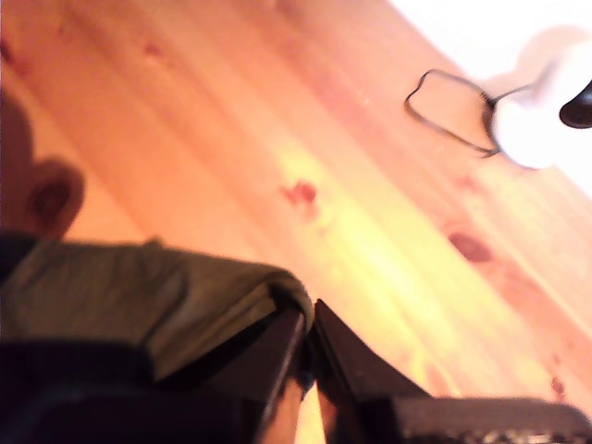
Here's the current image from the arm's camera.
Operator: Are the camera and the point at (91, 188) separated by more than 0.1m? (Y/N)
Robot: Y
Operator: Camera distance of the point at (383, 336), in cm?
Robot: 25.6cm
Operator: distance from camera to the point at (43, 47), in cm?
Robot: 26.1cm
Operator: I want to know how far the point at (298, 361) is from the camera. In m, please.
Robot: 0.106m
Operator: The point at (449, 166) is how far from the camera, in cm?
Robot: 38.2cm
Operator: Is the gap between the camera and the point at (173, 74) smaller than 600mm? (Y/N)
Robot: Y
